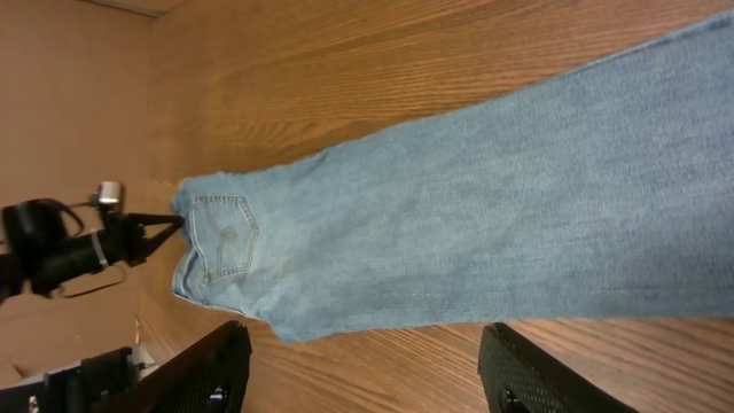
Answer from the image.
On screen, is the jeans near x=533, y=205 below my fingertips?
no
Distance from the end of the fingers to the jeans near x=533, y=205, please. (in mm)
236 millimeters
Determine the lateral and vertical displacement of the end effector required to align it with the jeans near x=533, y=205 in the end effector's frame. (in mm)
right: 131 millimeters, then down: 49 millimeters
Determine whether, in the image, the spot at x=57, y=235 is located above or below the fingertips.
above
